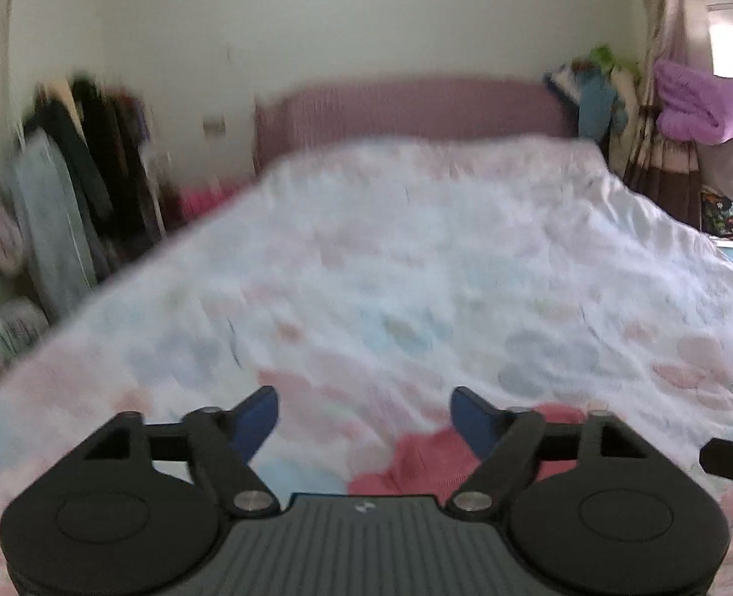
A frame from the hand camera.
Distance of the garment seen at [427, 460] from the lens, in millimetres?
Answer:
roughly 318mm
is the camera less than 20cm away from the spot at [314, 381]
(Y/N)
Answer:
N
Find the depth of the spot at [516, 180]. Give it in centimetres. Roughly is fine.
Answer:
roughly 139cm
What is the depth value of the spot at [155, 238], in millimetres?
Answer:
roughly 2057mm
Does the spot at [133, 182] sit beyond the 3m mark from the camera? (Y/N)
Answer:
N
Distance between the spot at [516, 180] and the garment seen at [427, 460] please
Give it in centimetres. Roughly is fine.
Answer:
roughly 136cm
